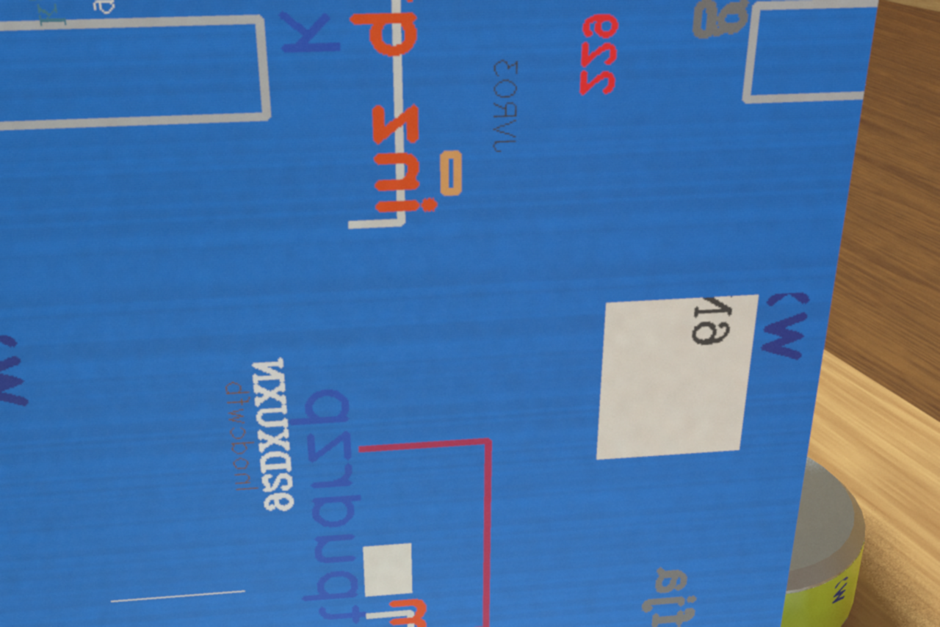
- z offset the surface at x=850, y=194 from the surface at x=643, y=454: 223.2 centimeters.
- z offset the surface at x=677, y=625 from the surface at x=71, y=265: 6.1 centimeters.
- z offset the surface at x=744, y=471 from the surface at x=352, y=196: 4.2 centimeters.
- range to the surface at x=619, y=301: 25.2 centimeters.
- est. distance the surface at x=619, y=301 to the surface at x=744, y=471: 5.4 centimeters.
